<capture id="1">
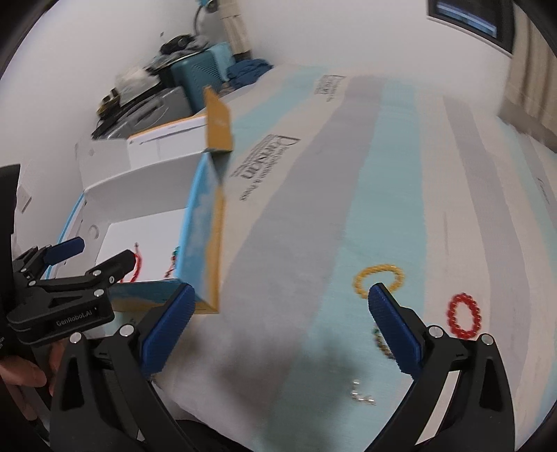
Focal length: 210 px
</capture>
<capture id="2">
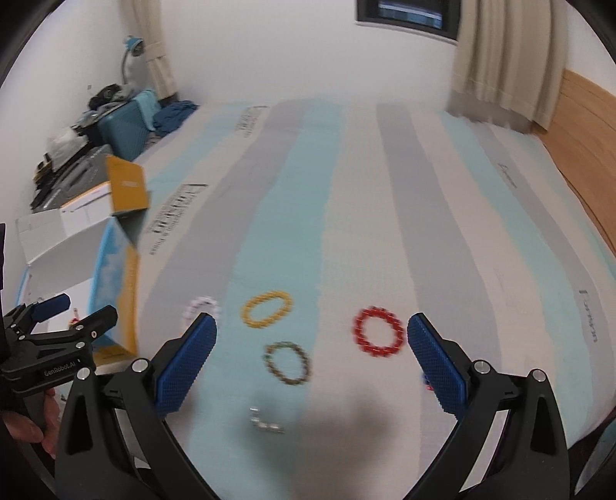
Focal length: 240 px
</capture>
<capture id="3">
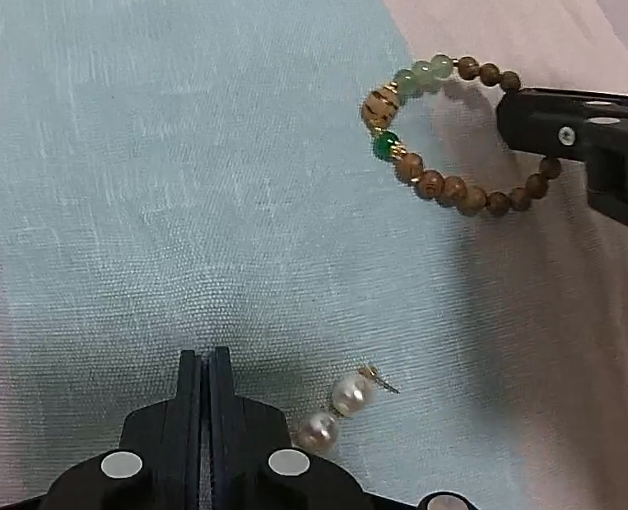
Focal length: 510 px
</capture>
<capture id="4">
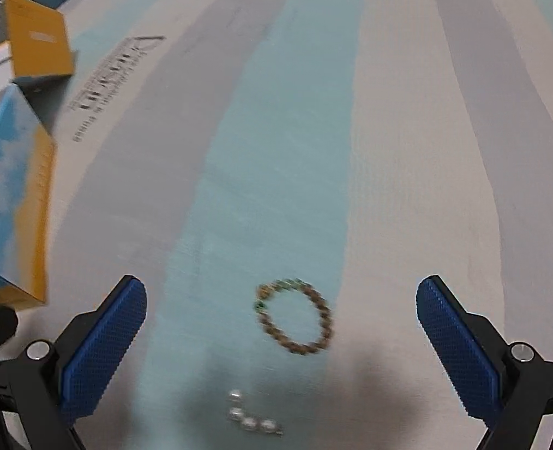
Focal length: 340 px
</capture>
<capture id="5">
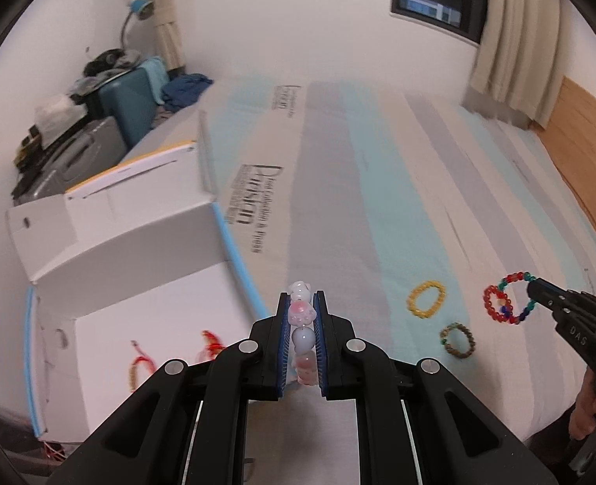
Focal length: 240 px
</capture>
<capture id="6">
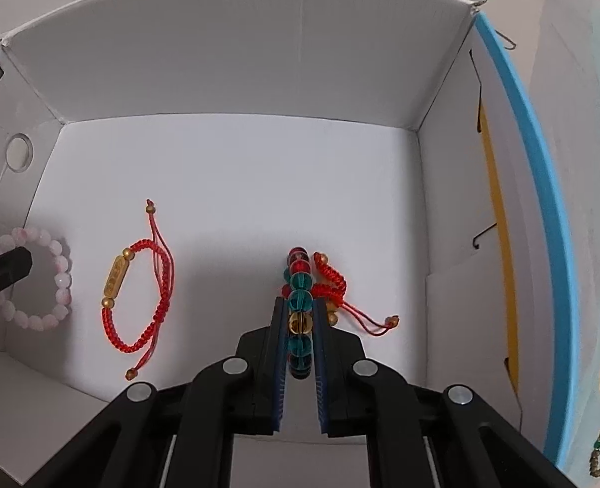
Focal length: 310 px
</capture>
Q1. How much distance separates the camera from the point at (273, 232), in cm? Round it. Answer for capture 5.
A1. 41 cm

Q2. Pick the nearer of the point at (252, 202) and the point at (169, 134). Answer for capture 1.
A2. the point at (252, 202)

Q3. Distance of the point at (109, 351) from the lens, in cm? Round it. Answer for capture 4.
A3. 8 cm

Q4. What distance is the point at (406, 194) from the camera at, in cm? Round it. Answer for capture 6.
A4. 20 cm

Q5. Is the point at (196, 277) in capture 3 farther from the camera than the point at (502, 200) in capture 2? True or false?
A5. false

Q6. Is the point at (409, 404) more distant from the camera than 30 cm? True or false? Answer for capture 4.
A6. false

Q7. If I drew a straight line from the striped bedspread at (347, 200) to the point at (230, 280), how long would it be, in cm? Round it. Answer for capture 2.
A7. 30 cm

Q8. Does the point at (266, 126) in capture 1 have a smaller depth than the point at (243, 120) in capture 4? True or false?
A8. false

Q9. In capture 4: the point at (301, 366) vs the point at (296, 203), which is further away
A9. the point at (296, 203)

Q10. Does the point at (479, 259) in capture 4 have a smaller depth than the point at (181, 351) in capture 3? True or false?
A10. false

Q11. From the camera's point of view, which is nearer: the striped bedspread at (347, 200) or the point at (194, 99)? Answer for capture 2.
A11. the striped bedspread at (347, 200)

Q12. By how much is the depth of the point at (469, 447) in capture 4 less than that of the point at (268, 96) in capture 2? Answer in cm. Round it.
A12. 78 cm

